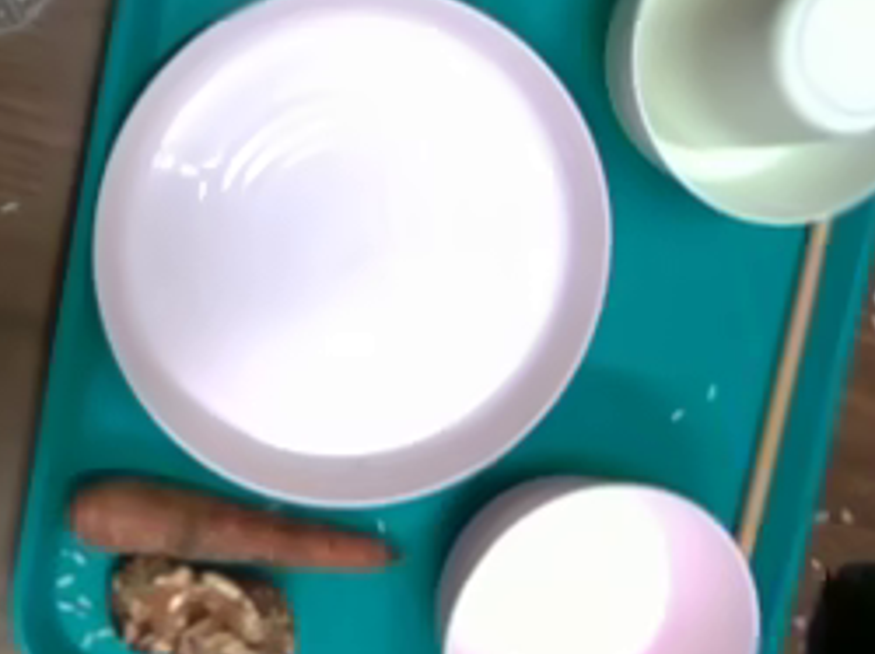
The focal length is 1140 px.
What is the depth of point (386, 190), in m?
0.419
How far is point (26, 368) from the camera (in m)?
0.409
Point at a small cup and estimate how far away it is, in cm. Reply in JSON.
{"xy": [862, 36], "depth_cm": 34.9}
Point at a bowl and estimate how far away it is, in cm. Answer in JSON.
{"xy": [687, 99], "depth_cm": 38.4}
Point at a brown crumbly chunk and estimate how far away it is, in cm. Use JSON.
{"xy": [201, 610], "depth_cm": 41.1}
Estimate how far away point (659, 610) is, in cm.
44.8
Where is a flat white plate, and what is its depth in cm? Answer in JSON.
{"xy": [355, 239], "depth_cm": 41.9}
